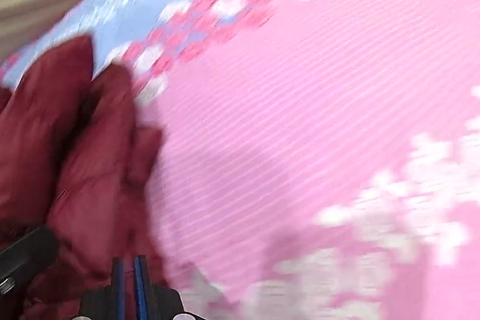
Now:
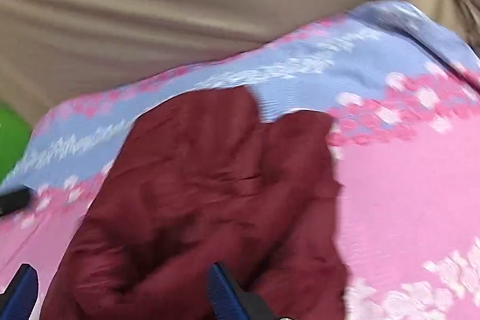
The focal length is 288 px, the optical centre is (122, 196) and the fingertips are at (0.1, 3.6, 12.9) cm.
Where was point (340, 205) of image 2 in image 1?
[163, 158]
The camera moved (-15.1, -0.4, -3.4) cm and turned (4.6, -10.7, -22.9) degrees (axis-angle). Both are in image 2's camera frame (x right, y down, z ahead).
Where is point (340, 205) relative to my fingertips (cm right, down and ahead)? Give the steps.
Match in image 1: (163, 158)
Lens distortion: too large to triangulate
Estimated depth ≈ 24.4 cm
Right of the camera ≈ 23.5 cm
Down from the camera ≈ 0.9 cm
From the fingertips = (right, down, depth) - fingertips = (23.5, 0.9, 24.4) - (0.1, 3.6, 12.9) = (23.4, -2.7, 11.5) cm
Between the fingers? no
